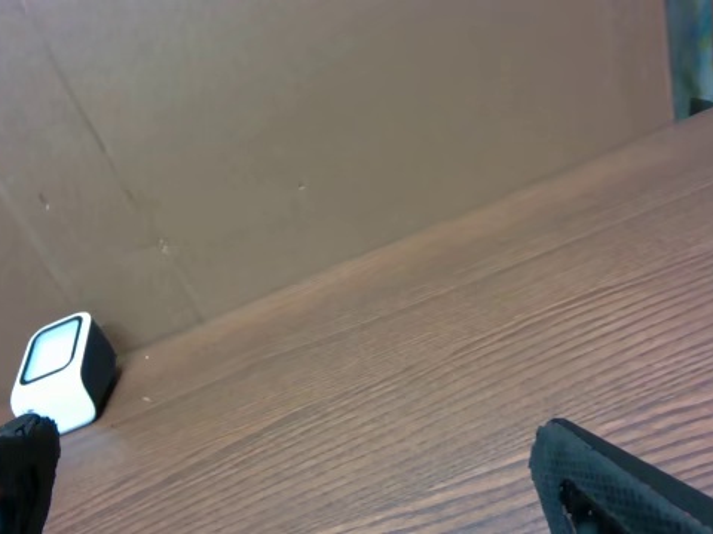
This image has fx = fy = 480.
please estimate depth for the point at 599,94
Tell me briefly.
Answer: The depth of the point at 599,94 is 63.3 centimetres.
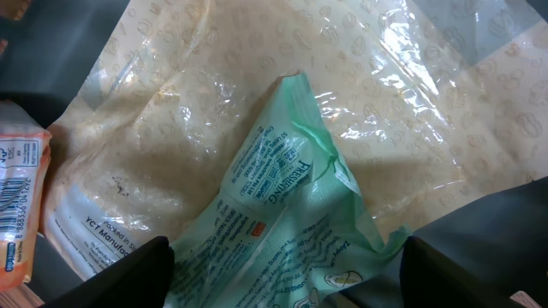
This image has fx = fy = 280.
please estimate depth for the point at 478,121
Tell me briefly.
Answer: The depth of the point at 478,121 is 9.1 centimetres.
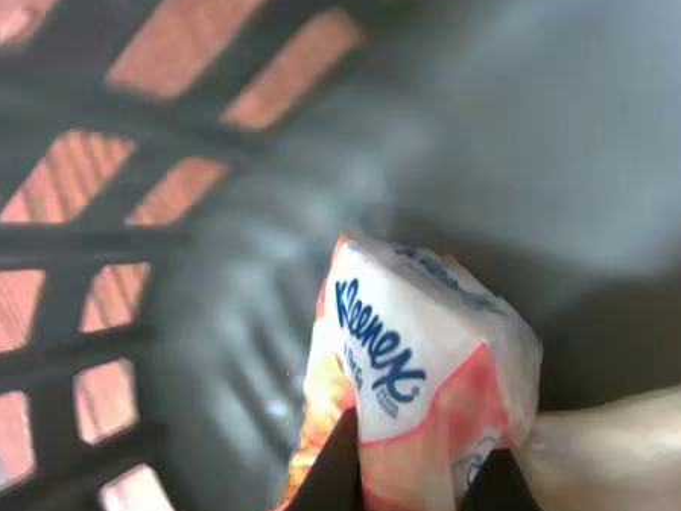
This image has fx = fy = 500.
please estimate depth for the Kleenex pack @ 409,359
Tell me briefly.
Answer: The depth of the Kleenex pack @ 409,359 is 7.1 centimetres.
